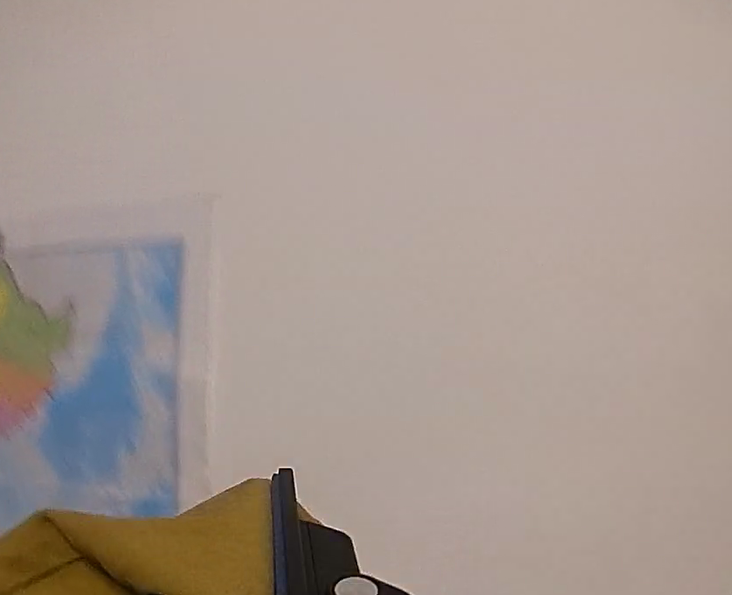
Q1. depth from camera for point (590, 543)
Tell me briefly.
A1. Approximately 49.3cm.

Q2. depth from camera for point (224, 468)
Tell me briefly.
A2. Approximately 51.0cm.

Q3. depth from camera for point (101, 329)
Tell me briefly.
A3. Approximately 53.9cm.

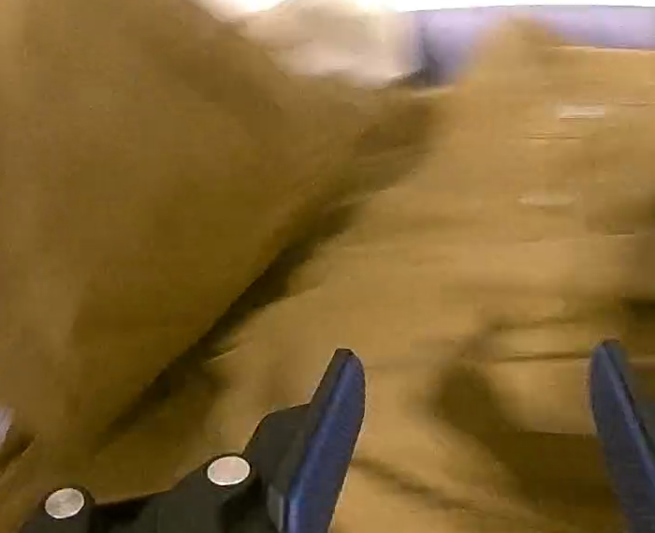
Q4. depth from camera for point (141, 512)
Tell me briefly.
A4. Approximately 8.2cm.

Q5. depth from camera for point (390, 6)
Tell me briefly.
A5. Approximately 37.7cm.

Q6. depth from camera for point (636, 470)
Tell me briefly.
A6. Approximately 7.6cm.

